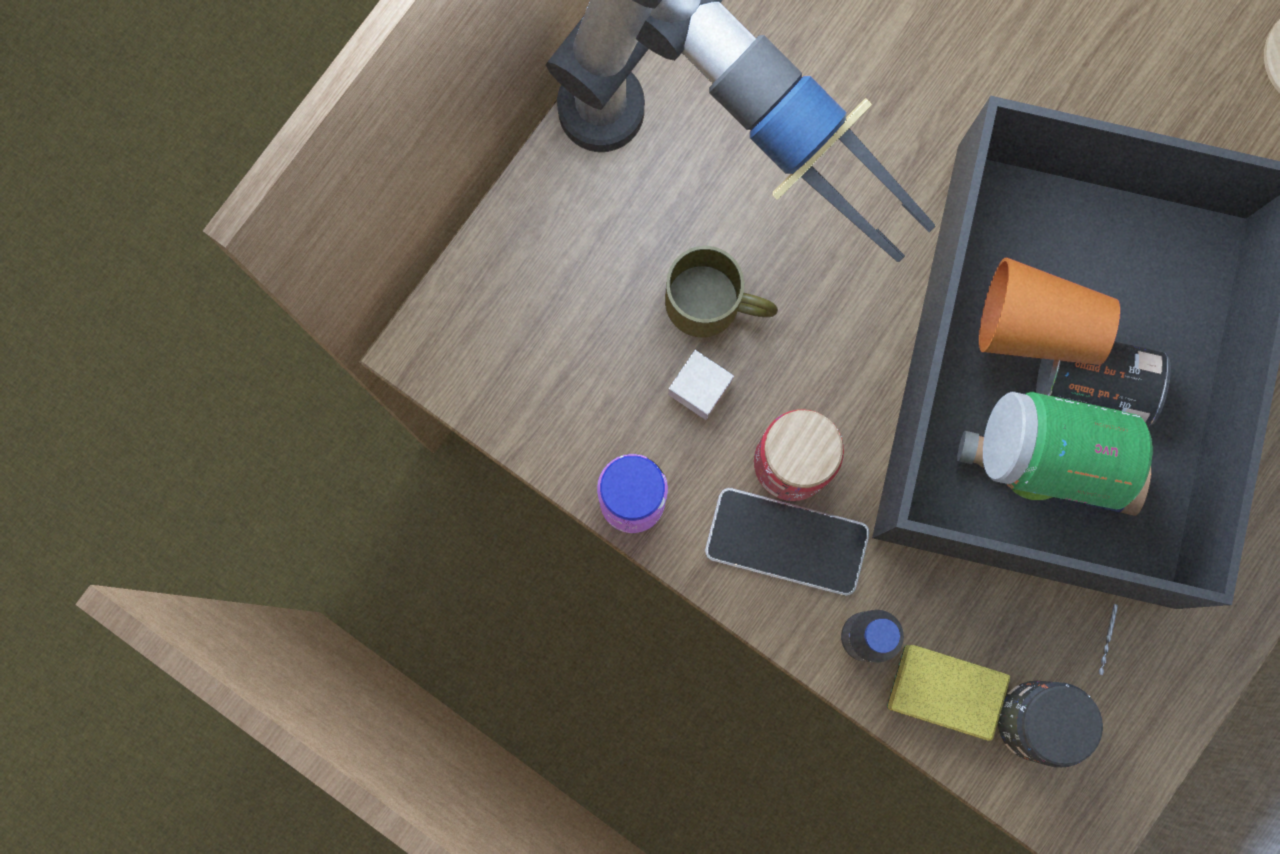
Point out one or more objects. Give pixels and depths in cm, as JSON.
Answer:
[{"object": "bottle", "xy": [872, 636], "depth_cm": 167.6}, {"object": "mug", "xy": [709, 292], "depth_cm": 183.5}]

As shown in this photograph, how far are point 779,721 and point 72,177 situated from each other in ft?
4.246

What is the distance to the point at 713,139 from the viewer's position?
1.858m

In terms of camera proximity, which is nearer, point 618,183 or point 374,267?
point 374,267

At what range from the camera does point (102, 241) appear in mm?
2728

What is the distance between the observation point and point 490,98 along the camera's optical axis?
169.8 centimetres

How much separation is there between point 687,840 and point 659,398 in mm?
1009

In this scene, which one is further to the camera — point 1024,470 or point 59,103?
point 59,103

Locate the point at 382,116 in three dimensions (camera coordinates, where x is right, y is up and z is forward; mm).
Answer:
(-199, 239, 1444)

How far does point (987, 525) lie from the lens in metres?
1.810

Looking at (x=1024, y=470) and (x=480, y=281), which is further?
(x=480, y=281)

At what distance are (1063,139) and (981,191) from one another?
12.9 centimetres

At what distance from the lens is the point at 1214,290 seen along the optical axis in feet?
6.031

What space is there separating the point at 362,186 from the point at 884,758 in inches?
56.17

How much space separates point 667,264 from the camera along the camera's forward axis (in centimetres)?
184.2

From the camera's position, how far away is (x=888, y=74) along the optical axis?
1866mm

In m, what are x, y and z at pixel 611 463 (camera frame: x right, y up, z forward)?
(-0.025, -0.033, 1.669)

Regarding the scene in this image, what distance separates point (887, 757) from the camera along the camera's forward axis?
8.675 feet
